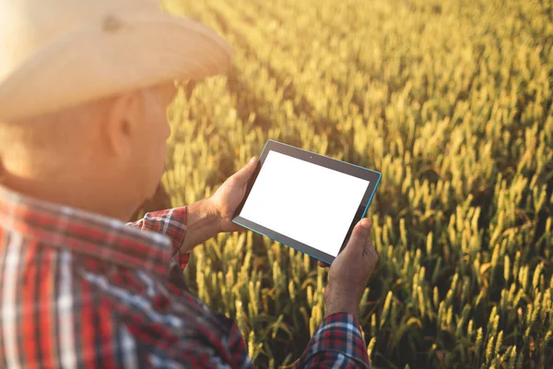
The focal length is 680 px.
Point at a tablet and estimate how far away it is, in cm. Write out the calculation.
Location: (306, 199)
Edges: (245, 196), (367, 205)
Span in the image = sqrt((367 - 245)**2 + (205 - 196)**2) = 122 px
True span ~ 22.5 cm
Depth = focal length * true span / span in the image = 680 * 22.5 / 122 = 125.4 cm
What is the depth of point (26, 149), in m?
0.830
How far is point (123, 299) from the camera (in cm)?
79.7
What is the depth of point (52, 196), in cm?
86.1
